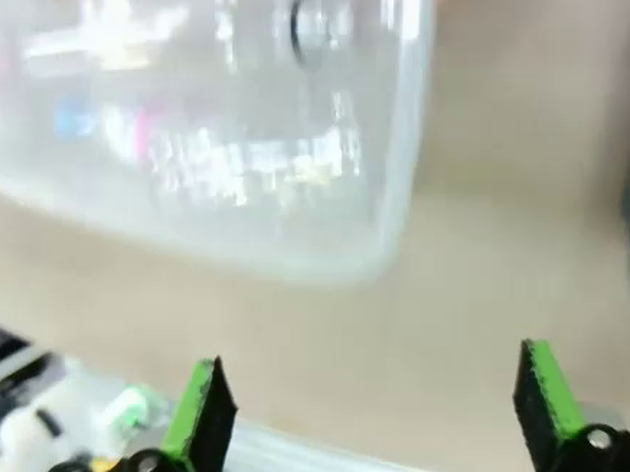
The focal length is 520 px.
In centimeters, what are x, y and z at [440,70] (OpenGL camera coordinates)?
(9.6, 13.0, -38.6)

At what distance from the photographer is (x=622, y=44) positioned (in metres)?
0.323

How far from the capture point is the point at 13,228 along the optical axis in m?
0.667

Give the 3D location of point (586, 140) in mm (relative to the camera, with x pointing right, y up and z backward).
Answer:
(204, 73, -356)

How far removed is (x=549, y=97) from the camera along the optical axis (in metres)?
0.359

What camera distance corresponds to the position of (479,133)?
38.8 cm

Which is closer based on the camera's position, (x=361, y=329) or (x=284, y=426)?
(x=361, y=329)

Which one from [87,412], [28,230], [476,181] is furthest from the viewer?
[87,412]

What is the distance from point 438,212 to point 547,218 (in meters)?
0.089

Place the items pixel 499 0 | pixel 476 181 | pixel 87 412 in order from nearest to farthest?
pixel 499 0 → pixel 476 181 → pixel 87 412

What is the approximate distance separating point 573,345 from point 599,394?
58 millimetres

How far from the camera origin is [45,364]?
2.162 meters

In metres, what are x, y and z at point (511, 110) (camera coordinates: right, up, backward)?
(0.149, 0.097, -0.374)

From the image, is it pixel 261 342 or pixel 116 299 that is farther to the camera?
pixel 116 299

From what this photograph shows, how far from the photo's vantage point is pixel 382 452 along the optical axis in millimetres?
518

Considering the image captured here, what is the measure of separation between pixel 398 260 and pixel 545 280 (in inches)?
4.99

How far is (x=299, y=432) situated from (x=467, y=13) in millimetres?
453

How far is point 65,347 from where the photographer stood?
69.3 cm

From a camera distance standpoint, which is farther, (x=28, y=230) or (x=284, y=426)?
(x=28, y=230)

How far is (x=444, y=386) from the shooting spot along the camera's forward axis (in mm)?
465

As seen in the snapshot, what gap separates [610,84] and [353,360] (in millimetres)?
337

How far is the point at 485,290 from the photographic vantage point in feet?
1.389

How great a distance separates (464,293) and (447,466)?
198mm
